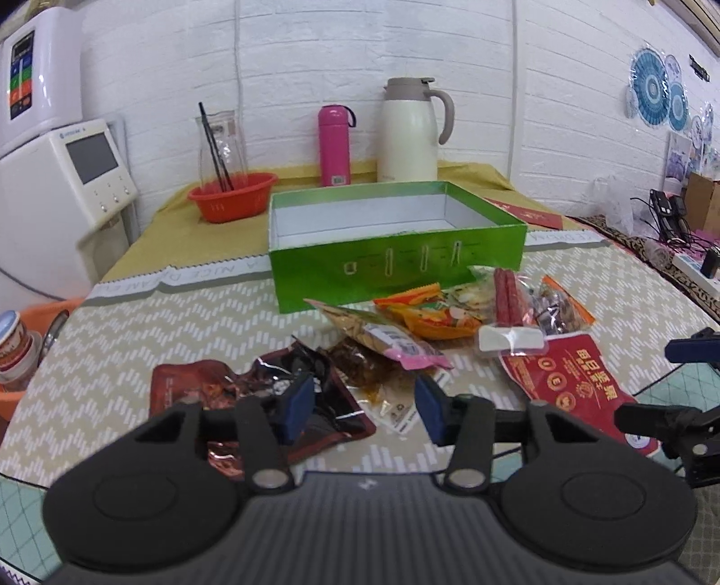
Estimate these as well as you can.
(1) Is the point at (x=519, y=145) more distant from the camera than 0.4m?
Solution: yes
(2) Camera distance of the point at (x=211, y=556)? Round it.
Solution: approx. 0.03m
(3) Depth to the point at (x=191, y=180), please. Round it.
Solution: approx. 0.66m
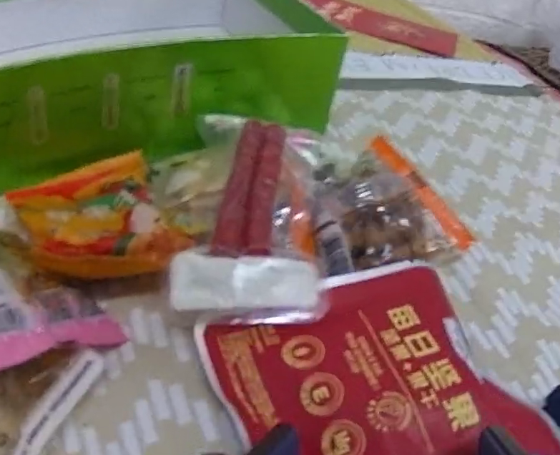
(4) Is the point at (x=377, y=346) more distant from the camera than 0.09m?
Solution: yes
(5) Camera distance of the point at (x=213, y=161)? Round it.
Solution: approx. 0.24m
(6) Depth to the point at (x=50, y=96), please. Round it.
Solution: approx. 0.23m
